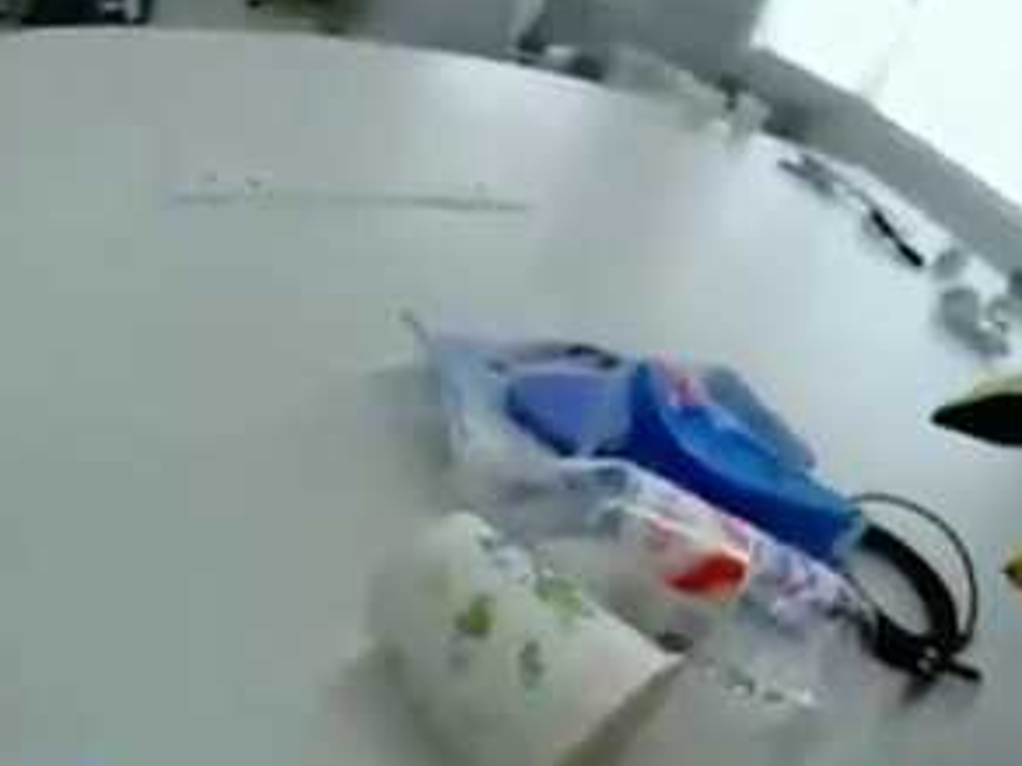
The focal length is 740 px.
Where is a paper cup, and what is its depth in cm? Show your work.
Location: (519, 669)
Edges: (429, 726), (573, 583)
Span in pixels = √((573 − 429)² + (726 − 583)²) = 203 px
True span ≈ 5.8 cm
Distance = focal length × true span / span in pixels = 740 × 5.8 / 203 = 21.1 cm
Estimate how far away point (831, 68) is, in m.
2.254
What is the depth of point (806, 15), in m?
2.259
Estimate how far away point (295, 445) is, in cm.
30.7
